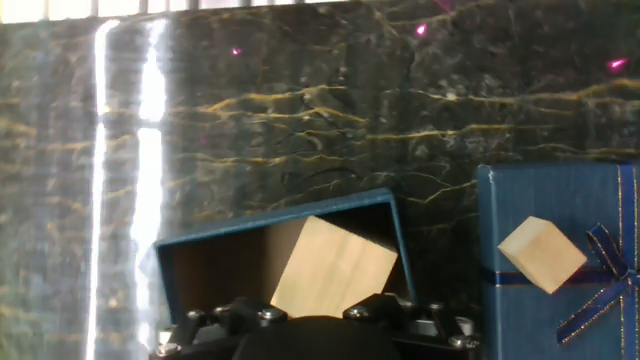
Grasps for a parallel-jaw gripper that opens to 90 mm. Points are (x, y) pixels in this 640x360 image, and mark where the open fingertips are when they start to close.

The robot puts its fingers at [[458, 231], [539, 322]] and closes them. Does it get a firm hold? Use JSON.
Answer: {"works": false, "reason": "slips"}

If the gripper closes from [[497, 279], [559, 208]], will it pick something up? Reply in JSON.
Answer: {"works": true}

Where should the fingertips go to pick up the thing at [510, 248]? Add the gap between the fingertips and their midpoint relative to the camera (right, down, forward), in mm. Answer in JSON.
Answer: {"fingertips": [[502, 279], [568, 220]], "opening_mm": 53, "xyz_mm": [128, 45, 274]}

